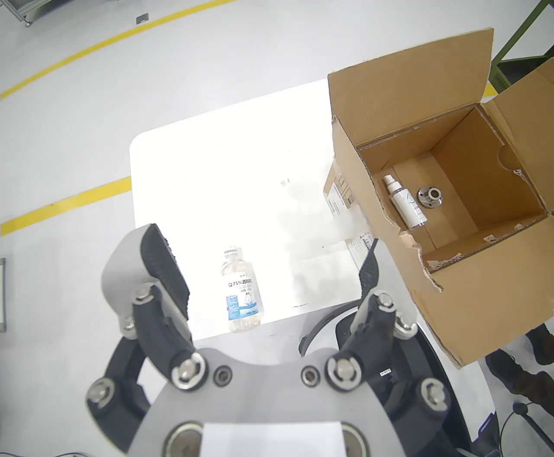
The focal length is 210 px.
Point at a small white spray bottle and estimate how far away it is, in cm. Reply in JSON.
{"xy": [404, 202], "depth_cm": 44.4}
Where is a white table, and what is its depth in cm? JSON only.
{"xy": [207, 165], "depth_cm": 54.1}
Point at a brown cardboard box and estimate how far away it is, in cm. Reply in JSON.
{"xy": [477, 302], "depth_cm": 26.3}
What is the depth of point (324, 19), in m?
1.292
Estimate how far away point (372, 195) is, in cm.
24.7
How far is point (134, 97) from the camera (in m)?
1.286
